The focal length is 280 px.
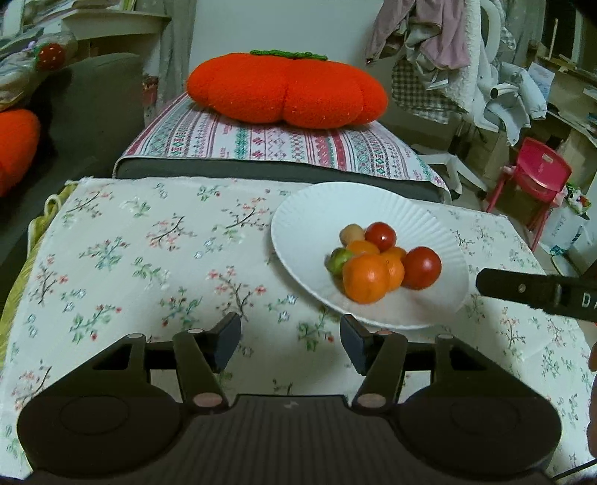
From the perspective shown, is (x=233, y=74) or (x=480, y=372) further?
(x=233, y=74)

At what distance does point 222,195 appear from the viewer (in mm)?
335

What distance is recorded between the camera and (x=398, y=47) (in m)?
0.892

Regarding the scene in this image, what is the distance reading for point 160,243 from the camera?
10.69 inches

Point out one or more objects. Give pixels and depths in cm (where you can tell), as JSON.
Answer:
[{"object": "striped mat", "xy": [261, 144], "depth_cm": 38.2}, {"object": "green fruit", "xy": [338, 260]}, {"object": "big red tomato", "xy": [421, 268], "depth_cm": 24.1}, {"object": "smaller tomato", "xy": [380, 236], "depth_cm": 28.4}, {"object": "big orange pumpkin cushion", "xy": [287, 90], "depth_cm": 34.6}, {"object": "white paper plate", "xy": [317, 213], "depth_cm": 31.3}]

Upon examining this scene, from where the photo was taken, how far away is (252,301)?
242mm

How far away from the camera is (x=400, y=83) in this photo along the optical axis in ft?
3.359

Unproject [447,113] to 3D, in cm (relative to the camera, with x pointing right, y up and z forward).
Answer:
(67.5, 61.1, 94.5)

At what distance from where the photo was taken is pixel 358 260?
21.5cm

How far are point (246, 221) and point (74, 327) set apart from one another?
21.9 centimetres

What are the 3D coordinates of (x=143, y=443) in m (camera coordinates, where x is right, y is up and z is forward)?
(-0.030, -0.039, 0.041)

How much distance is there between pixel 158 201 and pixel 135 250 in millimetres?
76

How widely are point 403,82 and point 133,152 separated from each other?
118.5cm

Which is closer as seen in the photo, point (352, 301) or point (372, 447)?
point (372, 447)

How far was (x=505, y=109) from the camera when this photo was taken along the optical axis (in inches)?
34.25

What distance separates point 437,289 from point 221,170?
309 millimetres

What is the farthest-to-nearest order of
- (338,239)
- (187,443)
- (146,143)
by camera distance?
(146,143)
(338,239)
(187,443)

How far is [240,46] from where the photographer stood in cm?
137.9
